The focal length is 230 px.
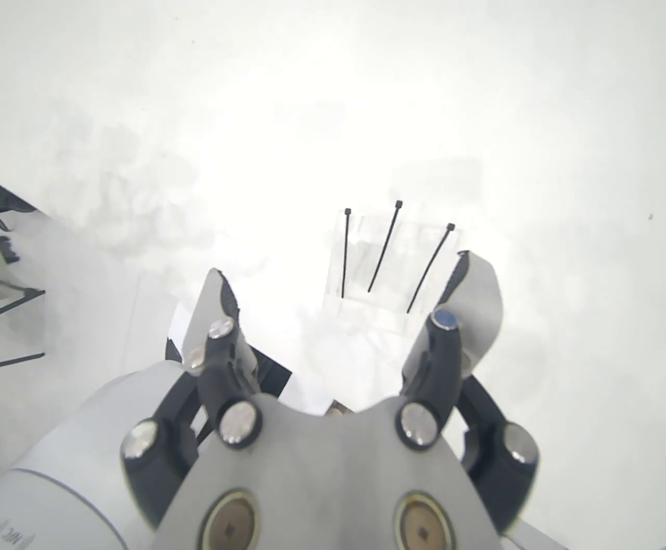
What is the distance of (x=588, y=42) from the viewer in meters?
0.152

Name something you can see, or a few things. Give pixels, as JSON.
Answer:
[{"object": "clear sheet", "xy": [364, 311]}]

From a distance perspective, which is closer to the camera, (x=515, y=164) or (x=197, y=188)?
(x=515, y=164)

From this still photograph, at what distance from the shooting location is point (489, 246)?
0.632ft

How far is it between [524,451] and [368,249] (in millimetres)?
169

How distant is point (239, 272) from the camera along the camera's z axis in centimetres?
26.5

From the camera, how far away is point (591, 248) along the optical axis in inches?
6.98

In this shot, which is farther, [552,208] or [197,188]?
[197,188]

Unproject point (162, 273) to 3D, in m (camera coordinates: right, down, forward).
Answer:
(-0.238, 0.019, 0.298)

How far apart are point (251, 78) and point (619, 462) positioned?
47.2cm

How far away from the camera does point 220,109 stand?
9.25 inches

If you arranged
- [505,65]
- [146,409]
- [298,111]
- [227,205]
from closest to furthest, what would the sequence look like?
[505,65] < [298,111] < [227,205] < [146,409]

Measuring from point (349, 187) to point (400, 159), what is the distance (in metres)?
0.050

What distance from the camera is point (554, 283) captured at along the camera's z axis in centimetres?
18.8

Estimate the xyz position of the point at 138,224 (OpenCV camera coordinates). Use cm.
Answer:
(-26.5, -4.3, 29.4)

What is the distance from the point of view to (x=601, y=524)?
21.3 centimetres

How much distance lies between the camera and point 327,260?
23.3 cm

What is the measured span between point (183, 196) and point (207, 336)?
25.5 cm
